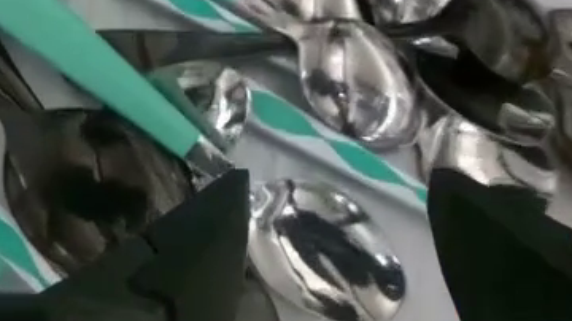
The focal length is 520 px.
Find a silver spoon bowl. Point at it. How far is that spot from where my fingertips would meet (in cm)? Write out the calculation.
Where the fingertips would meet: pixel (339, 186), depth ~ 10.9 cm
Silver spoon bowl: pixel (324, 264), depth ~ 16.4 cm
Ahead = object depth - fingertip depth = 16.4 - 10.9 = 5.5 cm
Right of the fingertips ~ 0.1 cm
Down from the fingertips ~ 3.5 cm
Total distance = sqrt(ahead**2 + right**2 + down**2) = sqrt(5.5**2 + 0.1**2 + 3.5**2) = 6.5 cm
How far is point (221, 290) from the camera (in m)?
0.080
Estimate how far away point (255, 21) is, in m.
0.181
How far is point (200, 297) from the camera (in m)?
0.069
